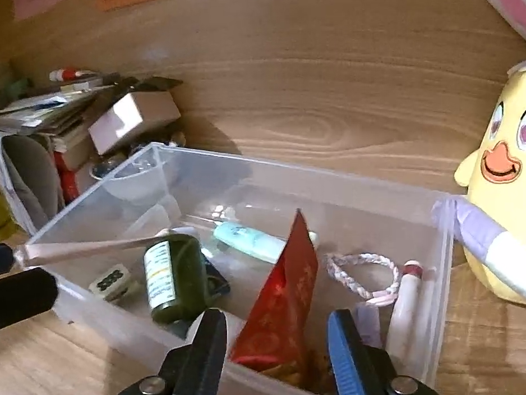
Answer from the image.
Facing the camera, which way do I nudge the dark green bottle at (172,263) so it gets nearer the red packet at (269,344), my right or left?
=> left
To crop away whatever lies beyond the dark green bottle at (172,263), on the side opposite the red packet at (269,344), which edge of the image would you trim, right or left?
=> left
